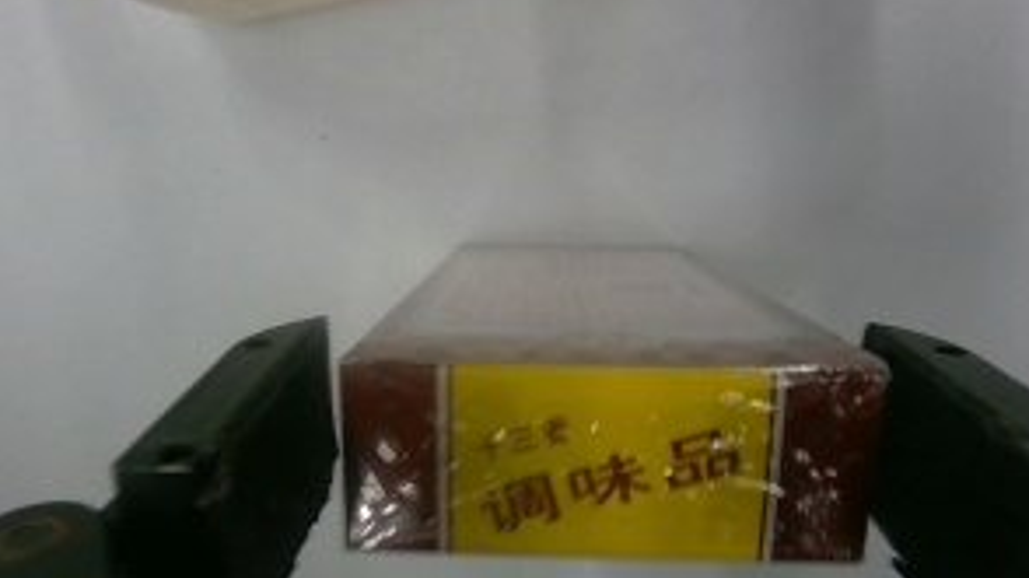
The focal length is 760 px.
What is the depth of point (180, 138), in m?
0.200
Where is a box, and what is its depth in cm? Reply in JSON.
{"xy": [603, 411], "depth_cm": 8.2}
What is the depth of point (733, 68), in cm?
19.3
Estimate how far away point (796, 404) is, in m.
0.081
